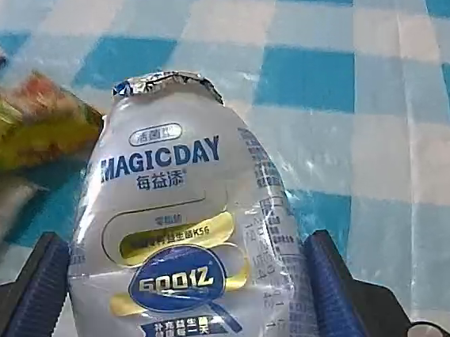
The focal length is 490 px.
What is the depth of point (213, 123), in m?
0.125
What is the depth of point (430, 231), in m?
0.199
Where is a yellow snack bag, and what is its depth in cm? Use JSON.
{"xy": [13, 126], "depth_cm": 21.9}
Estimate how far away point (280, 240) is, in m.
0.105
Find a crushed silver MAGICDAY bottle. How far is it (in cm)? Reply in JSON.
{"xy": [172, 166], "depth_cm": 11.5}
